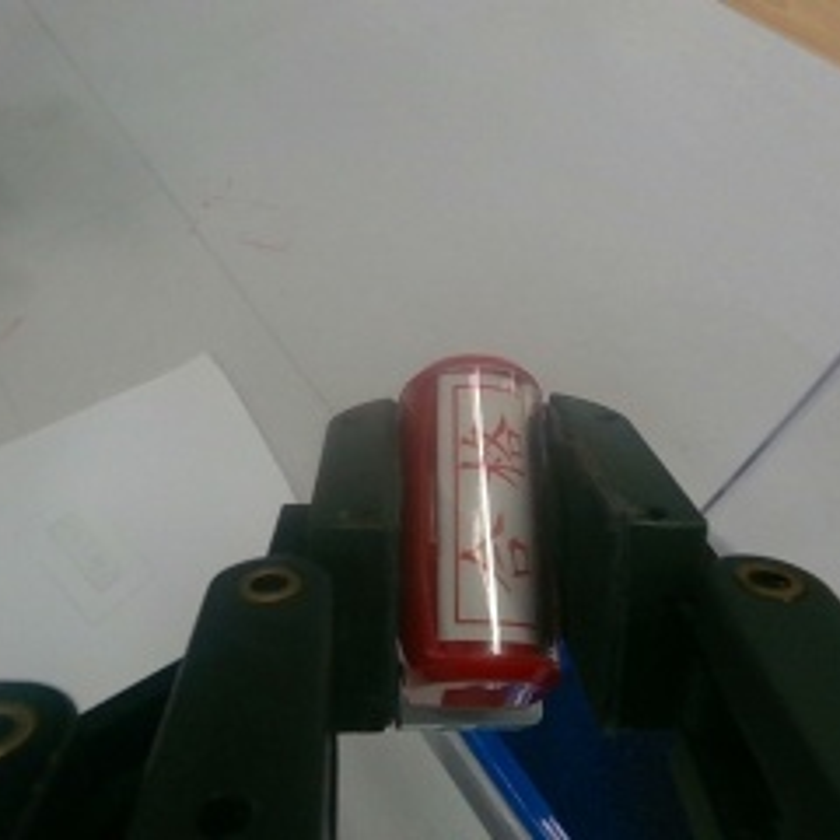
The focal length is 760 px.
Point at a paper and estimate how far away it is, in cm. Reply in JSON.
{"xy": [26, 568], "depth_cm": 23.0}
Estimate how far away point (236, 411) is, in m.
0.26
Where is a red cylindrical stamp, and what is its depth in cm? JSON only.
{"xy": [474, 621], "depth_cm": 8.7}
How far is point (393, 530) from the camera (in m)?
0.08
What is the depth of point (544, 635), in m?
0.09
